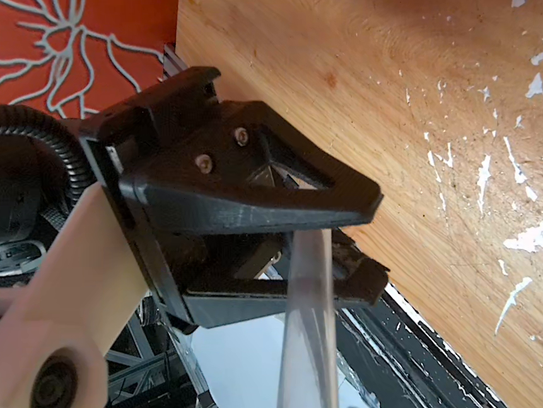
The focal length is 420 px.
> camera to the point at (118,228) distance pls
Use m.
0.173 m.
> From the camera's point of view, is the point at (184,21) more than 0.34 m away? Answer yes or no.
yes
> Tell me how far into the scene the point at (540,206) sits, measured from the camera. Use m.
Roughly 0.246 m from the viewpoint.
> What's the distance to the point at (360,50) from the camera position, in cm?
Somewhere near 34.7 cm.
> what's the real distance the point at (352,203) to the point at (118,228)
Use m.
0.093 m
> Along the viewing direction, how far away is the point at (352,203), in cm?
Depth: 13.8 cm.
